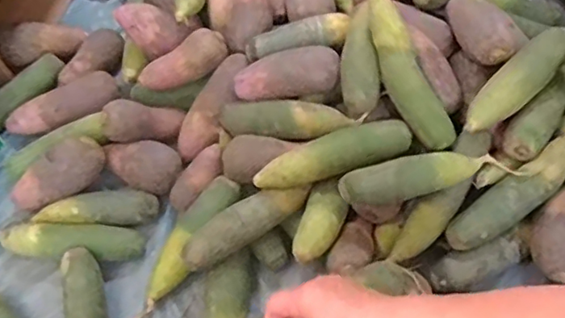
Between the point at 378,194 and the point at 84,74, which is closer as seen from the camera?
the point at 378,194

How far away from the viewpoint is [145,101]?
914 millimetres

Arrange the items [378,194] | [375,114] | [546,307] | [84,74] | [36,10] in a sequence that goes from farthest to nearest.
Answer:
[36,10]
[84,74]
[375,114]
[378,194]
[546,307]

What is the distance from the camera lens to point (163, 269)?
0.764m

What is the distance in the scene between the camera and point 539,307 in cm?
37.8

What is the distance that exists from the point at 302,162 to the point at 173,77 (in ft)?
0.854

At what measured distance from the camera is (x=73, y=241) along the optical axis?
31.05 inches

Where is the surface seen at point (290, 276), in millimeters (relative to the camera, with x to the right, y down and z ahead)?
(11, 167, 809)

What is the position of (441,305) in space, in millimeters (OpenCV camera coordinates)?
(117, 107, 415)

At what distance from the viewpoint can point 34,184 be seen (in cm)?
82.3

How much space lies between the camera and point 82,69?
944 mm

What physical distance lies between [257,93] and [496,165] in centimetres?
34.1

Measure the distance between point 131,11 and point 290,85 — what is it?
0.308m

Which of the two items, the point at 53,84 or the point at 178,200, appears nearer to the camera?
the point at 178,200

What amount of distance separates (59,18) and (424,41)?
2.276 feet

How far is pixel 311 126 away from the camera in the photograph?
2.579ft

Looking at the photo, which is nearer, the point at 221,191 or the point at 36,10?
the point at 221,191

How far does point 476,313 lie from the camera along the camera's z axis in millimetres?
398

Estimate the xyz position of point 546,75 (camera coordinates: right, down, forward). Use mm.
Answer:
(349, -111, 743)

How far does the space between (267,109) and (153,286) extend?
29.1 cm

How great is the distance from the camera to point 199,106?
2.839 feet

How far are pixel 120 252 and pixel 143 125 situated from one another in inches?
7.47

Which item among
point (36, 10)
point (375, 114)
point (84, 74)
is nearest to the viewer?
point (375, 114)
